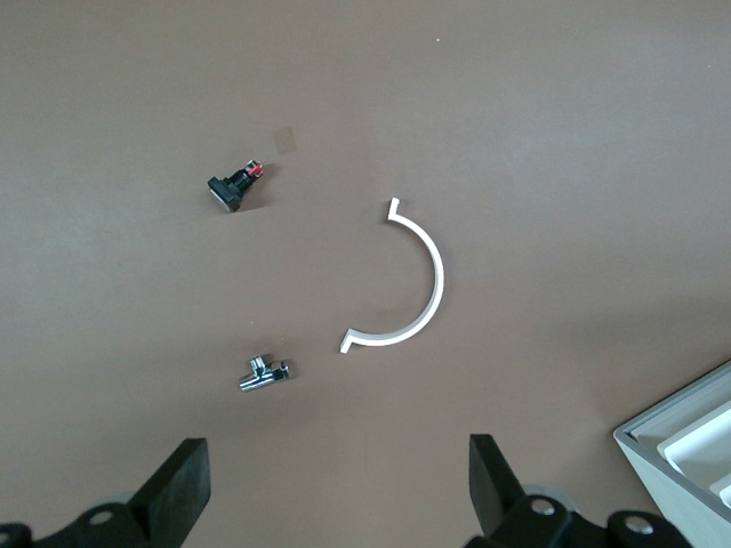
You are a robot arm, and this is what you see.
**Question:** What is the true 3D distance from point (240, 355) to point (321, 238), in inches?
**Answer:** My estimate is 7.0 in.

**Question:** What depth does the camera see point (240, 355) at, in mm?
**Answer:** I'd estimate 553 mm.

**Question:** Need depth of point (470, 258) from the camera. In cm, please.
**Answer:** It's roughly 54.2 cm from the lens.

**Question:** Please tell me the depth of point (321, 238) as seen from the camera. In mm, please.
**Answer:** Roughly 540 mm.

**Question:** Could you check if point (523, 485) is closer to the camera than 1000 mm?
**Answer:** Yep.

